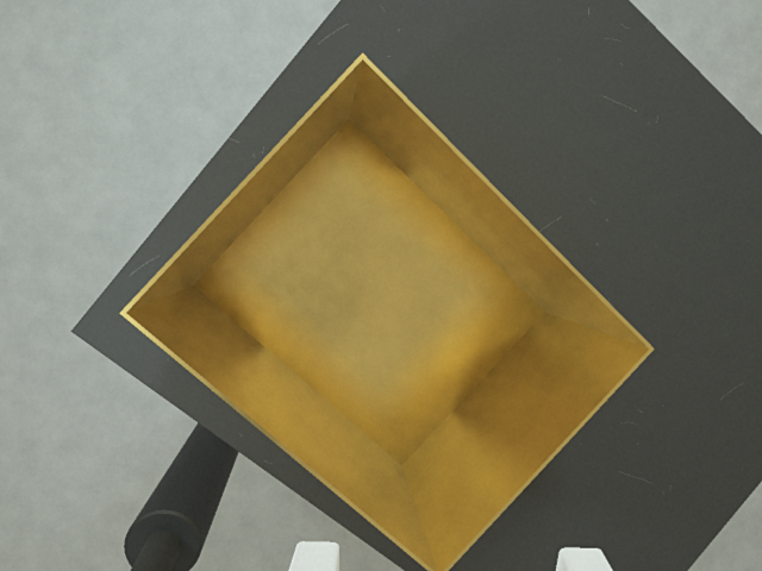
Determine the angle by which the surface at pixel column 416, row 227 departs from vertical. roughly 90 degrees
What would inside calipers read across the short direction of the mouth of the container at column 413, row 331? roughly 26.8 centimetres
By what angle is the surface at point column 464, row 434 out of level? roughly 90 degrees
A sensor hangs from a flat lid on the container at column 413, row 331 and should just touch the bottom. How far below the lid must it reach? roughly 21.8 centimetres
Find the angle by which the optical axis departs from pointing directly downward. roughly 9 degrees
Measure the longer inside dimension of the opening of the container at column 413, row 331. roughly 34.2 centimetres
